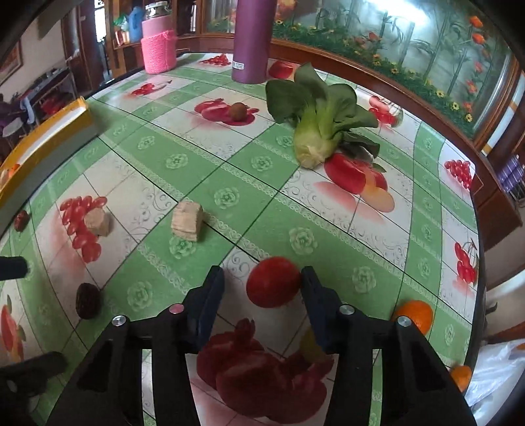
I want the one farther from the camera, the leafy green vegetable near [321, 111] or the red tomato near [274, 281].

leafy green vegetable

